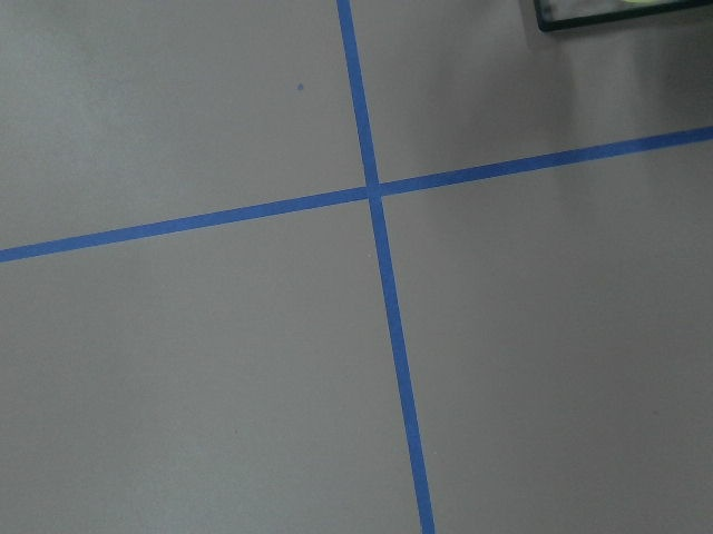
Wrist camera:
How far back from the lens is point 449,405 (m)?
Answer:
The depth is 0.395 m.
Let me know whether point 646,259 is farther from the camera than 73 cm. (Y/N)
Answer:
N
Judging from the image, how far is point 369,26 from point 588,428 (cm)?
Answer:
Approximately 35.3 cm.
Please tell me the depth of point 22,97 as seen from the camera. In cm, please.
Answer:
The camera is 43.5 cm from point 22,97.
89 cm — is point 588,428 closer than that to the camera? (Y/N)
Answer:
Y
